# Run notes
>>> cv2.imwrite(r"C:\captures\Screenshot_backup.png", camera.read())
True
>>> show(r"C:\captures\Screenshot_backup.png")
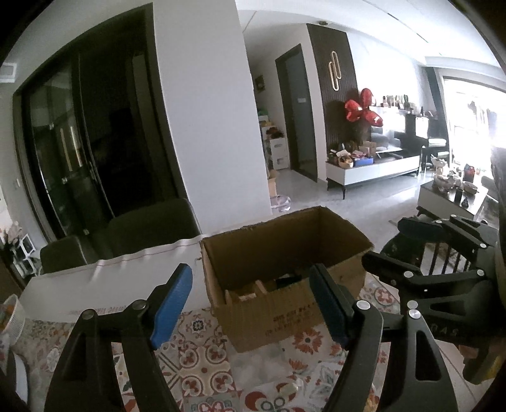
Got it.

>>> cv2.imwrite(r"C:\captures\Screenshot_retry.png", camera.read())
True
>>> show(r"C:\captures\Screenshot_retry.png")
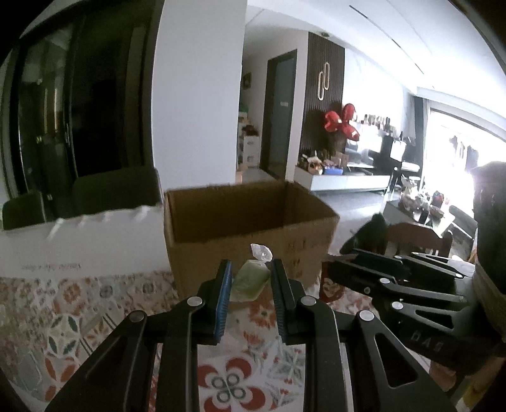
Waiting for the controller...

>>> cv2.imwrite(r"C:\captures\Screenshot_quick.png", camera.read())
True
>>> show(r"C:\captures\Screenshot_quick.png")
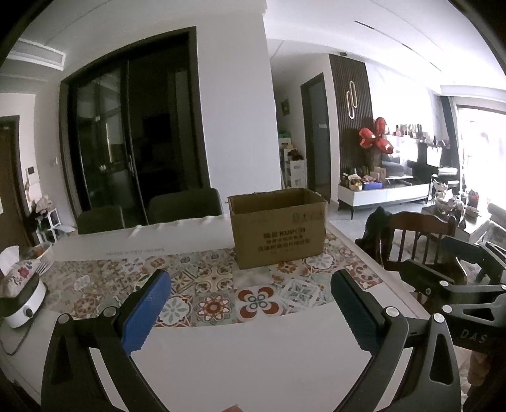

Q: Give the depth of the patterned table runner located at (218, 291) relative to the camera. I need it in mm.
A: about 408 mm
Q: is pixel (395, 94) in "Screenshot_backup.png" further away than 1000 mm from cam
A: yes
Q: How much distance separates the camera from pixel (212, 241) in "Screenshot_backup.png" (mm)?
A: about 321 mm
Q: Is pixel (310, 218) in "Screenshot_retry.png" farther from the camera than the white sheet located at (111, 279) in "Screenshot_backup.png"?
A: no
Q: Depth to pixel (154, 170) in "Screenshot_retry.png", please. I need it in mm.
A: about 592 mm
